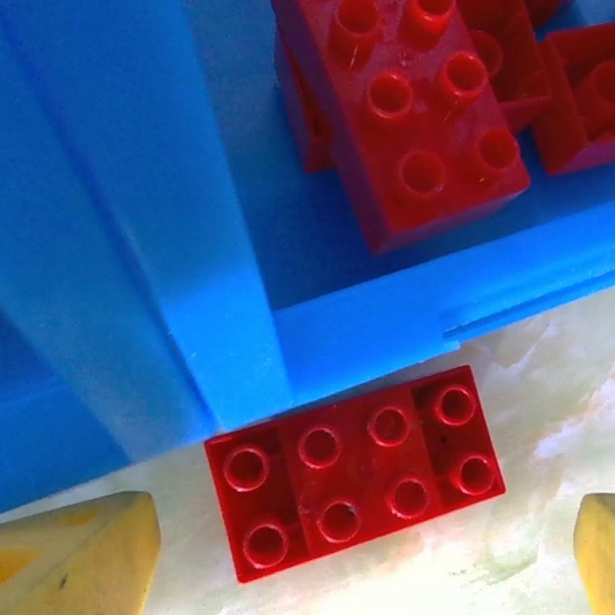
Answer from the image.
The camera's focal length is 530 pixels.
The long red lego located at <427, 155> is the target; the vertical direction the blue tray located at <194, 288> needs to travel in the image is up.
Horizontal move in the image needed to bring the blue tray located at <194, 288> to the long red lego located at <427, 155>: right.
toward the blue tray located at <194, 288>, the camera-relative depth direction for the long red lego located at <427, 155>: closer
